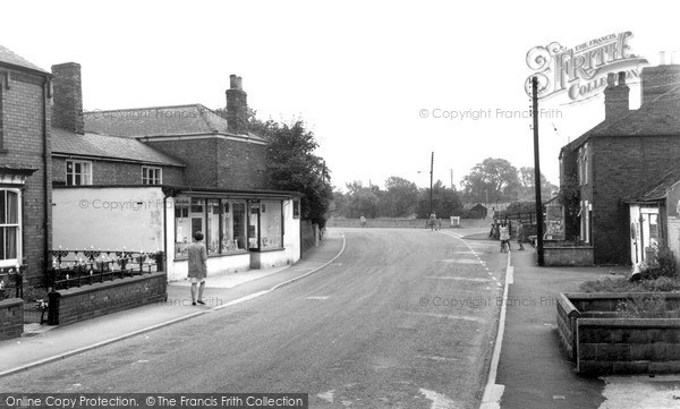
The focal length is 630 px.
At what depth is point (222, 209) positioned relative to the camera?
24266 mm

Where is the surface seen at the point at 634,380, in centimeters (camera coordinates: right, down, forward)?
(390, 233, 841)

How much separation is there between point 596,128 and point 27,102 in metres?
23.7

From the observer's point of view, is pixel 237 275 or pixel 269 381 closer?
pixel 269 381

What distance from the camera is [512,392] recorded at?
808 centimetres

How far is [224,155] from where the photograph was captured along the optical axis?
101 ft

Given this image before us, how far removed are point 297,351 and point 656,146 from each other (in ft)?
71.2

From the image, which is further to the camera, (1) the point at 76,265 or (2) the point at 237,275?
(2) the point at 237,275

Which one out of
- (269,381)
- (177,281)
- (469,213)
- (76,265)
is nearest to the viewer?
(269,381)

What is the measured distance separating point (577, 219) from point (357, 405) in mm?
29309

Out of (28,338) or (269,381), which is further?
(28,338)

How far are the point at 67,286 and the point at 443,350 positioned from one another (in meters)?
7.98

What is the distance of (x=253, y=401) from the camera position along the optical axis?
298 inches

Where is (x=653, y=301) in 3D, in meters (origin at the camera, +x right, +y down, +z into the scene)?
(5.09, 1.58, 10.31)

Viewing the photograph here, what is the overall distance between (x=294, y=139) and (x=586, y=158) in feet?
47.6

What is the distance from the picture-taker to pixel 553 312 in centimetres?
1502

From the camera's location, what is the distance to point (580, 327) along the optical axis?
8.78 metres

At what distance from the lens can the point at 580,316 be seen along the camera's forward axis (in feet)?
31.3

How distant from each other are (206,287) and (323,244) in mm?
20471

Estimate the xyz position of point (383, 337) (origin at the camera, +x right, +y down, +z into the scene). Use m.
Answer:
(0.80, 2.44, 11.66)

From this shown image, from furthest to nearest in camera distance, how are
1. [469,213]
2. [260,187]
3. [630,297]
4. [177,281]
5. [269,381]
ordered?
[469,213]
[260,187]
[177,281]
[630,297]
[269,381]

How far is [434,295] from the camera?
18.0m

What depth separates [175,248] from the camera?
20953 millimetres
